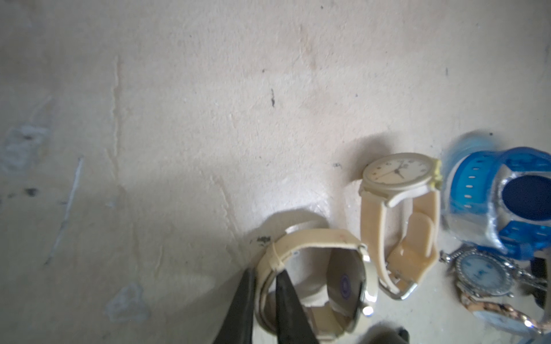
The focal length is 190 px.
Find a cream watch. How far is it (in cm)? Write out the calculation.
Pixel: (402, 176)
Endpoints: (396, 299), (401, 153)
Apparent span = √((401 - 396)² + (299 - 153)²) = 146 px
Real span ≈ 7.3 cm
Distance = focal length × real span / apparent span = 190 × 7.3 / 146 = 9.5 cm
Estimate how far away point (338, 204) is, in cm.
10.7
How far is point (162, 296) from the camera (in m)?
0.084
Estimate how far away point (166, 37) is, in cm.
7.7
